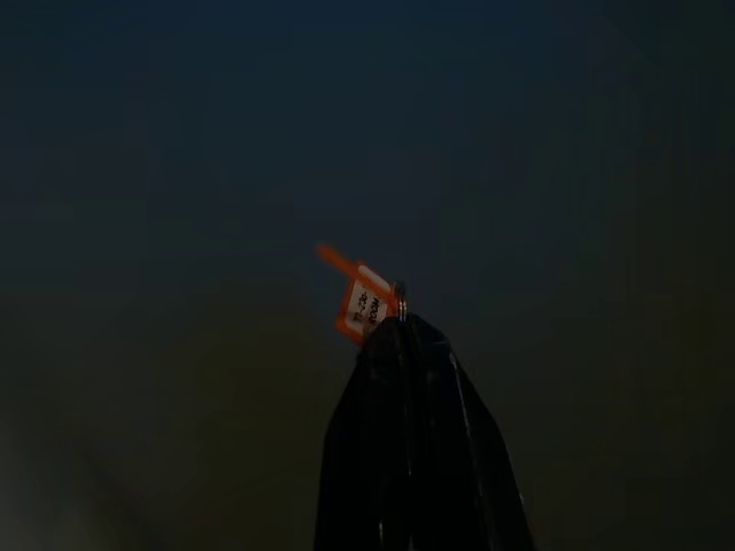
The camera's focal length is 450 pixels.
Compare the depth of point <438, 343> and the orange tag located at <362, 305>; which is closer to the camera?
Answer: Point <438, 343>, I think.
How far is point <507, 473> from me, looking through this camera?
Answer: 7.0 centimetres, roughly.
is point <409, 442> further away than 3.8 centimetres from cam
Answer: Yes.
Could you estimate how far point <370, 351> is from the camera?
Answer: Its depth is about 8.8 centimetres.
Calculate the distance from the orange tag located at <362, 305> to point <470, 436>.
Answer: It comes to 6.0 centimetres.
